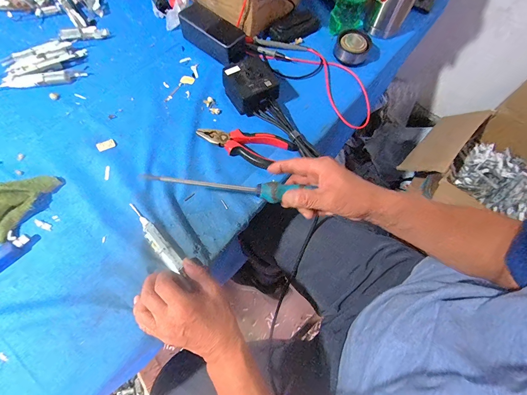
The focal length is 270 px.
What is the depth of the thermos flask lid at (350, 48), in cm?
52.7
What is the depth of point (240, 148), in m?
0.43
